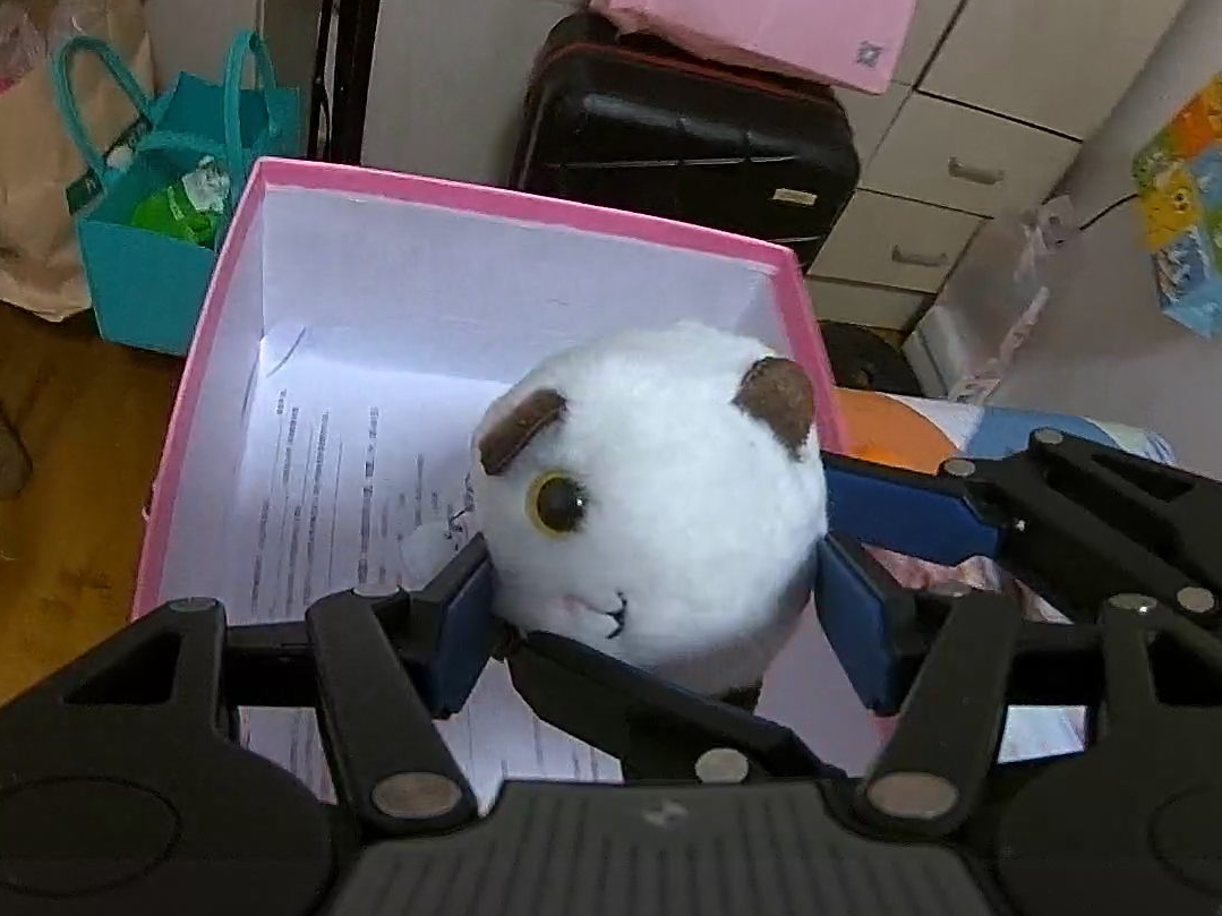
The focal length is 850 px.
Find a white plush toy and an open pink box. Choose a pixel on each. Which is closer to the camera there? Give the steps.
White plush toy: pixel (650, 494), depth: about 12.1 cm
Open pink box: pixel (492, 199), depth: about 29.4 cm
Depths: 12.1 < 29.4
Answer: white plush toy
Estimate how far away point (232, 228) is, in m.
0.244
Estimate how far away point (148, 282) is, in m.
0.760
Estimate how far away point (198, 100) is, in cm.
89.8
